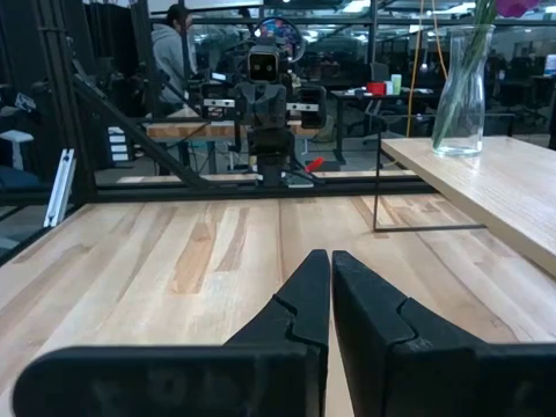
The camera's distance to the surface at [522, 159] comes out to 408 mm.
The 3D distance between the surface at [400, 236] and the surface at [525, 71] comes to 4169 mm.
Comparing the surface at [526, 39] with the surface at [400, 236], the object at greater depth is the surface at [526, 39].
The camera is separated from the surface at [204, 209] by 704 mm.
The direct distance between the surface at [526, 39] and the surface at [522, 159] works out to 4286 mm.
